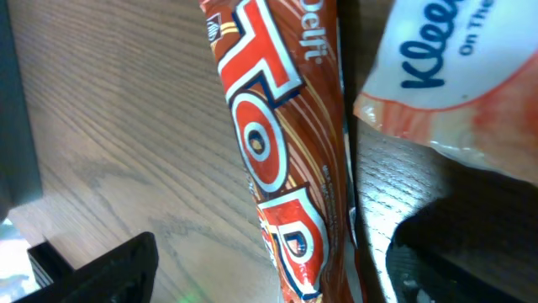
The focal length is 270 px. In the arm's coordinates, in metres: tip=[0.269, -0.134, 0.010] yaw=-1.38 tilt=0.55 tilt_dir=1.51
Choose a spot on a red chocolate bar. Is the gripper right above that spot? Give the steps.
Red chocolate bar: pixel (277, 151)
Going straight down, the gripper lands at: (299, 216)
Offset right in the picture: about 0.008 m, ignoring height (the point only appears left of the landing spot because of the viewpoint)
Offset up in the picture: about 0.039 m
Picture right, in the arm's axes = (cos(yaw), sin(yaw)) = (cos(-1.38), sin(-1.38)) = (0.190, -0.982)
Picture up, in the arm's axes = (-sin(yaw), cos(yaw)) = (0.982, 0.190)
Move = offset right * picture right + offset up * picture up = 0.008 * (0.190, -0.982) + 0.039 * (0.982, 0.190) = (0.040, 0.000) m
New position = tip + move = (0.269, -0.134) + (0.040, 0.000) = (0.309, -0.134) m
Distance to move = sqrt(0.040^2 + 0.000^2) = 0.040 m
Lined up (within 0.02 m)? 0.040 >= 0.02, so no
